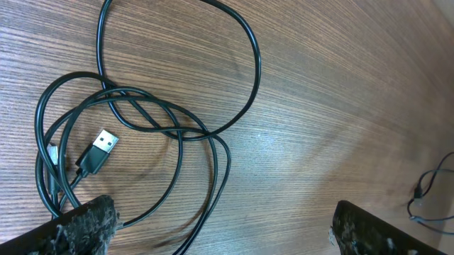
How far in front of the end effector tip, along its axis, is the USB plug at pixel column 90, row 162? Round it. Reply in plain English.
Along where the gripper points, the separation between its tips and the USB plug at pixel column 90, row 162 is 6 cm.
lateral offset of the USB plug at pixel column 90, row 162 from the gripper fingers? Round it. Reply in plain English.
The left/right displacement of the USB plug at pixel column 90, row 162 relative to the tool tip is 9 cm left.
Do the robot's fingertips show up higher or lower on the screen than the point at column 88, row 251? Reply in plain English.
The robot's fingertips are higher in the frame.
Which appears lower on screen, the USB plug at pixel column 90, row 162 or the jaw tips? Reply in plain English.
In the picture, the jaw tips appear lower than the USB plug at pixel column 90, row 162.
